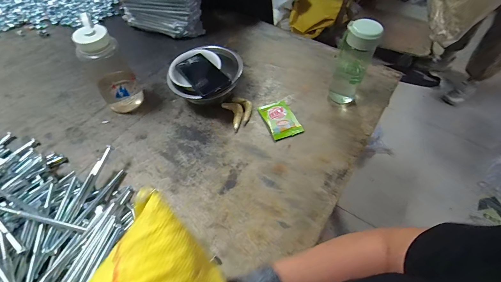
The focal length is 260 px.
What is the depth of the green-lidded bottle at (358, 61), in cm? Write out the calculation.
Endpoints: (371, 18), (335, 102)
Real size ≈ 21.9 cm
Apparent size = √((371 − 335)² + (102 − 18)²) = 91 px
Distance from the camera = focal length × real size ÷ apparent size = 260 × 21.9 ÷ 91 = 62.6 cm
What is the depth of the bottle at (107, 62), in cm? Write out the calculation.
Endpoints: (80, 14), (137, 108)
Real size ≈ 25.7 cm
Apparent size = √((137 − 80)² + (108 − 14)²) = 110 px
Distance from the camera = focal length × real size ÷ apparent size = 260 × 25.7 ÷ 110 = 60.7 cm
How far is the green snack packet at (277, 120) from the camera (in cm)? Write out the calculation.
Endpoints: (271, 103), (290, 136)
Real size ≈ 9.5 cm
Apparent size = √((290 − 271)² + (136 − 103)²) = 38 px
Distance from the camera = focal length × real size ÷ apparent size = 260 × 9.5 ÷ 38 = 65.0 cm
